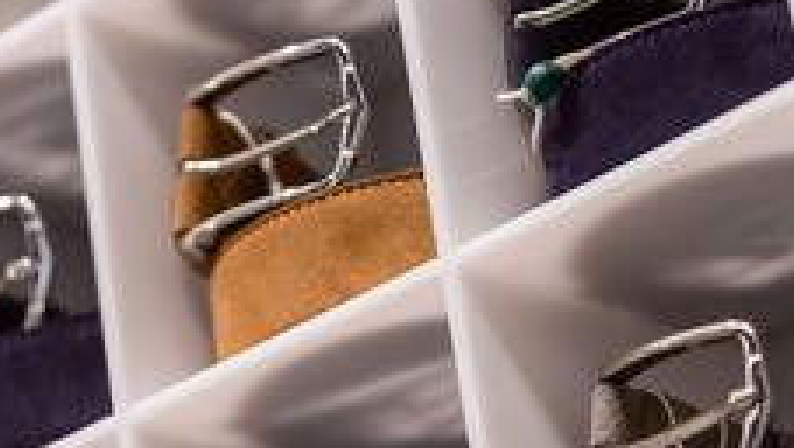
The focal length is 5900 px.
The distance between the camera and the brown belt at 292,236 comes out to 1.179 m.
The belt buckle at 274,145 sits 1.197 m from the camera.
The camera sees the spot at 494,36 at a depth of 1.187 m.
